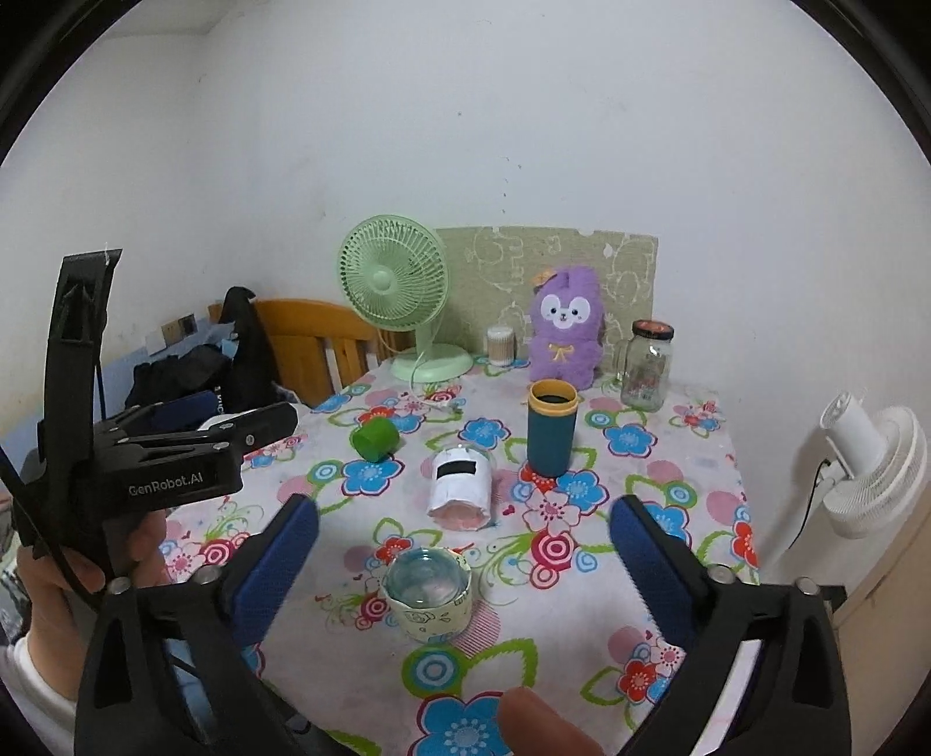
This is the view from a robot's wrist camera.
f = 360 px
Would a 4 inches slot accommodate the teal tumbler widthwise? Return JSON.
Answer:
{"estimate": true}
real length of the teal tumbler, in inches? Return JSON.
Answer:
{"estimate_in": 4.8}
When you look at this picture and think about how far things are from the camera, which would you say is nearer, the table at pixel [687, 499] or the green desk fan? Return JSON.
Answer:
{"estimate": "table"}
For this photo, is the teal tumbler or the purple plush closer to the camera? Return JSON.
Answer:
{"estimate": "teal tumbler"}
